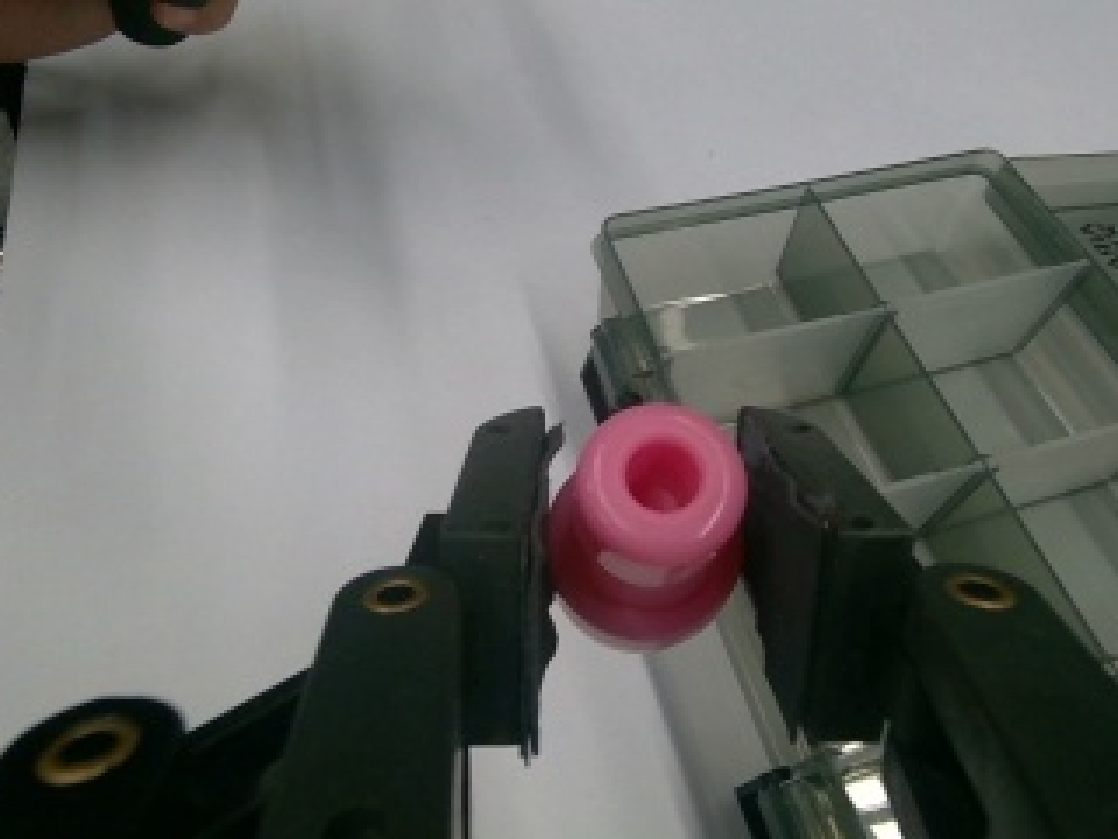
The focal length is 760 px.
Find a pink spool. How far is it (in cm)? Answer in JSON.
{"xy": [648, 522], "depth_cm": 8.3}
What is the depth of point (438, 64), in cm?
31.2
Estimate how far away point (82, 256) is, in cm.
25.2
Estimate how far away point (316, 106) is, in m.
0.295
